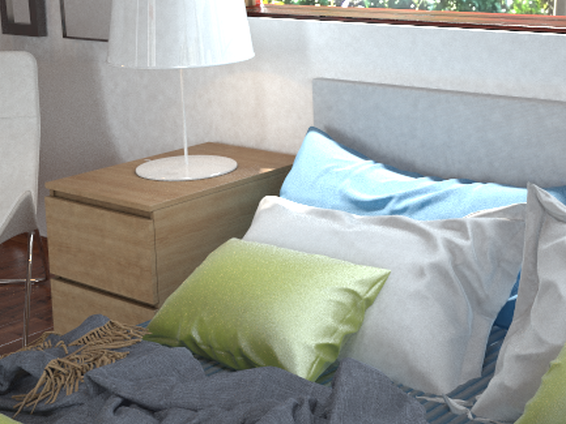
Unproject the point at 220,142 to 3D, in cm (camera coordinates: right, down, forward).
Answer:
(-19, -22, 354)

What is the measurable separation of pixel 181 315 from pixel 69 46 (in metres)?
1.78

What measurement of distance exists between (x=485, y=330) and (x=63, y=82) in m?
2.16

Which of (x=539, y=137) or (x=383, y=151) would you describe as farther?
(x=383, y=151)

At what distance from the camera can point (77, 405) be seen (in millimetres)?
2089

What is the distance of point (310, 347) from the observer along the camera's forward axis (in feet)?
7.38

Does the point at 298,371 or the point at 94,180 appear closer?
the point at 298,371

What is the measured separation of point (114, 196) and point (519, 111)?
1.04 m

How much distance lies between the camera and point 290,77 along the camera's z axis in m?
3.27

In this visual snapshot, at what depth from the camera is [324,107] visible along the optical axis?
3.16m

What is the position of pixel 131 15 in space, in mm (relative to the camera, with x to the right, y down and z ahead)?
(-393, -510, 2930)

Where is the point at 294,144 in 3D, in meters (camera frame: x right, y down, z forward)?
(0.03, -0.20, 3.32)

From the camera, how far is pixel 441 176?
2939 mm

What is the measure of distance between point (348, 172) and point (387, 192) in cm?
14

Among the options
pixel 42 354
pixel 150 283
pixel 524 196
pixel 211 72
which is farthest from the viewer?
pixel 211 72

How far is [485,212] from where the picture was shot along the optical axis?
2.42 meters

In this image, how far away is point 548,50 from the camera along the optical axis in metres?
2.68

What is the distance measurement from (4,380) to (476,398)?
0.90 metres

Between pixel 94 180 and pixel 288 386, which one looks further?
pixel 94 180

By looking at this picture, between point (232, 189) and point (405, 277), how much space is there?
31.7 inches

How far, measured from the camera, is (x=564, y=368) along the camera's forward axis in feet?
6.34

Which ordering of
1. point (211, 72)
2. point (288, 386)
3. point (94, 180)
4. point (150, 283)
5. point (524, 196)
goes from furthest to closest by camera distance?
1. point (211, 72)
2. point (94, 180)
3. point (150, 283)
4. point (524, 196)
5. point (288, 386)

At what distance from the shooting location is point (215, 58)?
294cm
